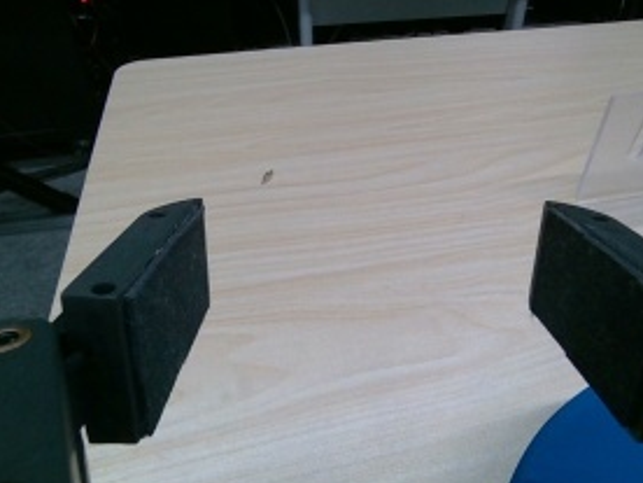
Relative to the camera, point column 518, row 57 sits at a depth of 18.4in.
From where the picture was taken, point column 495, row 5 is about 67.7in away.
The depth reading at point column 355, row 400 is 7.8in.
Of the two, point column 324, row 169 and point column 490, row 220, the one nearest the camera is point column 490, row 220.
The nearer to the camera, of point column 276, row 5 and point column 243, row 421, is point column 243, row 421.
